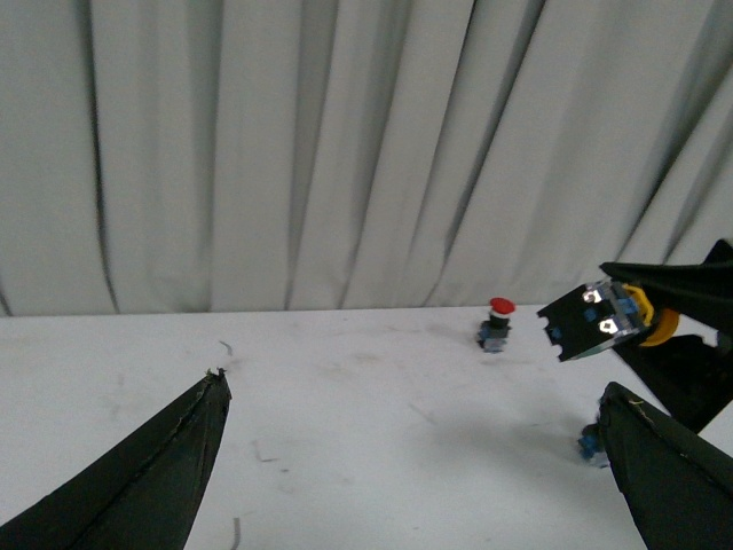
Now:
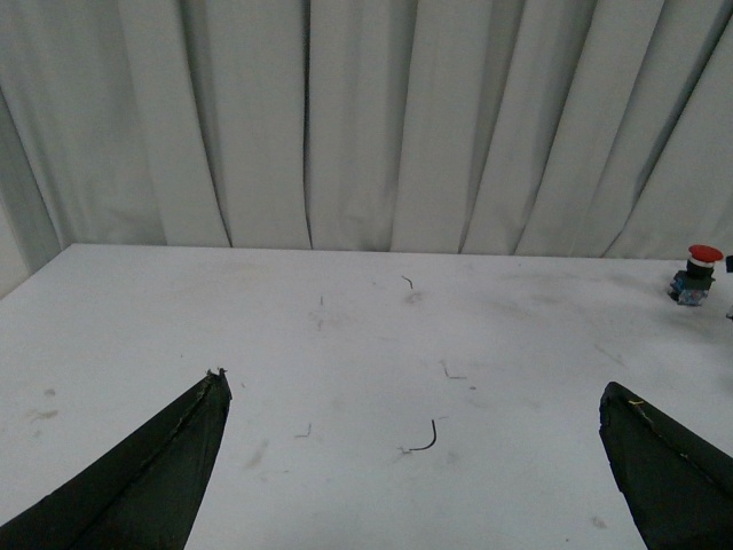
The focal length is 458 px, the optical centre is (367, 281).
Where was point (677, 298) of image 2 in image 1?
[483, 346]
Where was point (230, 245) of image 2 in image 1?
[8, 314]
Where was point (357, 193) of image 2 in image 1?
[166, 252]
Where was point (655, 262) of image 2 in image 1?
[467, 310]
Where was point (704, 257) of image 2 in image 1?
[502, 309]
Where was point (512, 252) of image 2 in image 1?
[339, 306]
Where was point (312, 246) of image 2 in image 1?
[117, 310]
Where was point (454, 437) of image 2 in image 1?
[258, 536]
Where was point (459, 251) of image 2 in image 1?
[285, 308]
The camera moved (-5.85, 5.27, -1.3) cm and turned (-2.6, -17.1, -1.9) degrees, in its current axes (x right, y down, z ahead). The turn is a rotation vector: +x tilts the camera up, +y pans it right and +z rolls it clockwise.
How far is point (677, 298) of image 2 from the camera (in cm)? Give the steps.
In image 1: (483, 346)
Lens distortion: small
Corrected for the turn = (483, 346) rotated by (2.6, 17.1, 1.9) degrees = (642, 339)
Parallax in y = 339 − 298 = 41 px
Pixels from centre = 339 − 281 = 58 px
Depth = (focal length × move down − pixels from centre × move ahead) ÷ parallax = (458 × 5.27 − 58 × (-1.3)) ÷ 41 = (2413.66 − (-75.4)) ÷ 41 = 2489.06 ÷ 41 = 60.7 cm
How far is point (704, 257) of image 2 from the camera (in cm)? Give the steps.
In image 1: (502, 309)
Lens distortion: small
Corrected for the turn = (502, 309) rotated by (2.6, 17.1, 1.9) degrees = (669, 298)
Parallax in y = 298 − 257 = 41 px
Pixels from centre = 298 − 281 = 17 px
Depth = (focal length × move down − pixels from centre × move ahead) ÷ parallax = (458 × 5.27 − 17 × (-1.3)) ÷ 41 = (2413.66 − (-22.1)) ÷ 41 = 2435.76 ÷ 41 = 59.4 cm
